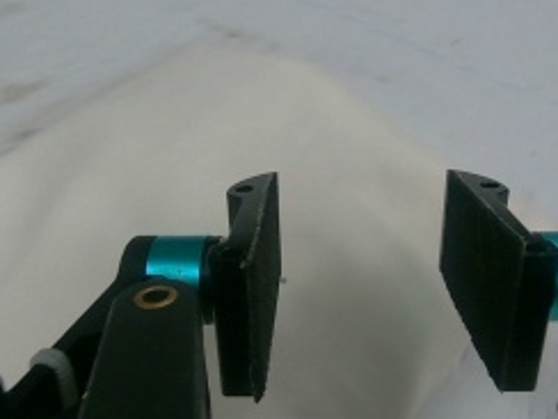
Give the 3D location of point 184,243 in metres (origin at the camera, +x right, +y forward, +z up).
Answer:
(-0.016, 0.087, -0.006)

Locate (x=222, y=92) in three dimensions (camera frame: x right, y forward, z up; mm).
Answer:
(-23, 211, 49)

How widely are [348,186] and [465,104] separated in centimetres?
6.0

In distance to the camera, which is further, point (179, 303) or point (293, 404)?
point (293, 404)

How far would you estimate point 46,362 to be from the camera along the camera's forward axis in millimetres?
70

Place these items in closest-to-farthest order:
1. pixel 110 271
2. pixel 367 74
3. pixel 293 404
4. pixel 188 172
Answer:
1. pixel 293 404
2. pixel 110 271
3. pixel 188 172
4. pixel 367 74

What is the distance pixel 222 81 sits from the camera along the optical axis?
0.706 ft

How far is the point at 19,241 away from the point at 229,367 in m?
0.125

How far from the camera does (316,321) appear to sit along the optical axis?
14.3 cm

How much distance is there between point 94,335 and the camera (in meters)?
0.075

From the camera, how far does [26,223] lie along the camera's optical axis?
0.594 ft

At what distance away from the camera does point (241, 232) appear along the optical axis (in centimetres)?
8.5

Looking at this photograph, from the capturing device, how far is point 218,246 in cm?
8.3

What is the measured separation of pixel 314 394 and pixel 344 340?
1.7 cm

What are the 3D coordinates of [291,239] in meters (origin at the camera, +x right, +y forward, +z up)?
(0.004, 0.163, -0.010)

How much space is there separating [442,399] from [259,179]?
0.078m

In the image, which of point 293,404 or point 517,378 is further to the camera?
point 293,404

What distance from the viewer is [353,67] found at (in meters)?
0.210

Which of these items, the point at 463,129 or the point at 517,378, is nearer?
the point at 517,378

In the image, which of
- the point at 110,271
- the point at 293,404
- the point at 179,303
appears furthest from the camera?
the point at 110,271

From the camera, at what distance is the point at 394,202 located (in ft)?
0.548

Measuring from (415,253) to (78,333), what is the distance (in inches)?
4.25

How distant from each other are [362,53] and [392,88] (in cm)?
2.6
